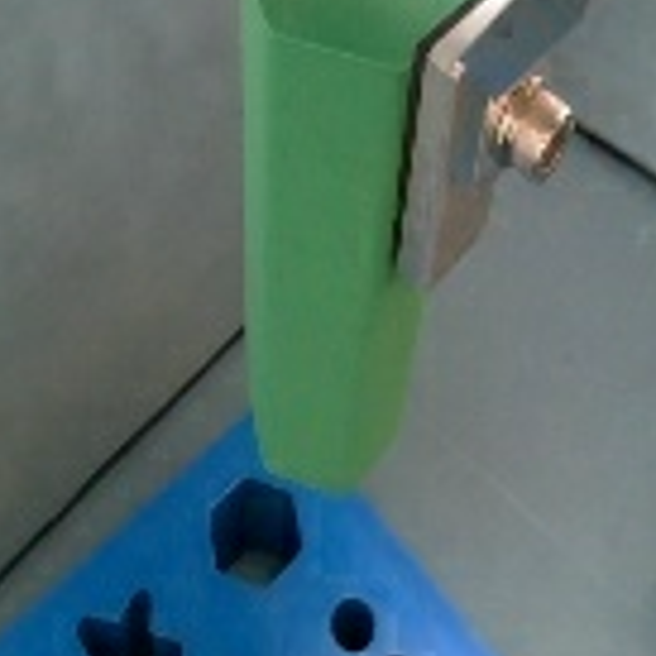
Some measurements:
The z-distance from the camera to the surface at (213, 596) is 13in.
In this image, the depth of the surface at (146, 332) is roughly 17in.
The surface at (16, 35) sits 15in from the camera.
